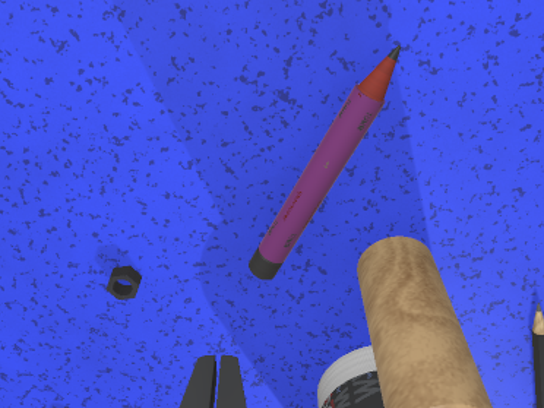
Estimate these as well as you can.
Prompt: Range to the nut located at (120, 288)?
[A] 847 millimetres
[B] 253 millimetres
[C] 463 millimetres
[D] 138 millimetres
Response: [B]

Prompt: From the camera's viewpoint, is the pencil located at (541, 382) closer in than the cylinder located at (424, 361)?
[A] No
[B] Yes
Response: [A]

Prompt: How far away does the marker located at (323, 168) sit from the point where this was shot?
[A] 211 millimetres
[B] 425 millimetres
[C] 855 millimetres
[D] 1722 millimetres
Response: [A]

